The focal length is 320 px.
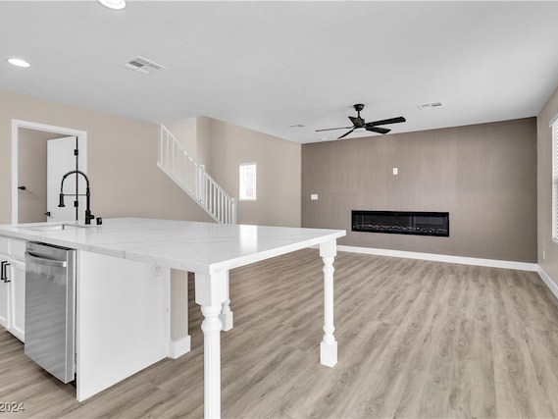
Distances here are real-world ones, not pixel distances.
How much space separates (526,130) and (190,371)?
19.2 feet

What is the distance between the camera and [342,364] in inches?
86.2

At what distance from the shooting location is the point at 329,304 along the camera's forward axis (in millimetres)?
2192

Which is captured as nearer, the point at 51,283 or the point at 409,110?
the point at 51,283

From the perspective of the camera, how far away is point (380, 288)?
13.4 feet

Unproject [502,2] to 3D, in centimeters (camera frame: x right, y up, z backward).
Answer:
(145, 134, -205)

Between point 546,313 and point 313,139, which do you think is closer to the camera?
point 546,313

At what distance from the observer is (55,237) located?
1.85m

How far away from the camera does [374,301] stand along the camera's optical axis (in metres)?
3.53

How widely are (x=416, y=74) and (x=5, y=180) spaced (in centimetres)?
479

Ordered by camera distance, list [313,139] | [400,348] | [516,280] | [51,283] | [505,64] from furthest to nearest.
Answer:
1. [313,139]
2. [516,280]
3. [505,64]
4. [400,348]
5. [51,283]

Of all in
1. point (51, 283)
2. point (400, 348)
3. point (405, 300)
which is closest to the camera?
point (51, 283)

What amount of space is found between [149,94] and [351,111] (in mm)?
2706

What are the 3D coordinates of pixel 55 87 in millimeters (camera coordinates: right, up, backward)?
(-2565, 1396, -3695)

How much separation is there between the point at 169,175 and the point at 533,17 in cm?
518

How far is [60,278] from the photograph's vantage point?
1801 mm

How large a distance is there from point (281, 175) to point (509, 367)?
617cm

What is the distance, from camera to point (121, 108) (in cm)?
452

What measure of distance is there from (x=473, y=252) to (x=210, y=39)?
5376 mm

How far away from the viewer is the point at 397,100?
4.10 m

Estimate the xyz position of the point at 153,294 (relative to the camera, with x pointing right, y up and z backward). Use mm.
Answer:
(-828, -563, -2119)

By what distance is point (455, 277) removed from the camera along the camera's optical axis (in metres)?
4.67

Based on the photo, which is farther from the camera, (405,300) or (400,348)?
(405,300)
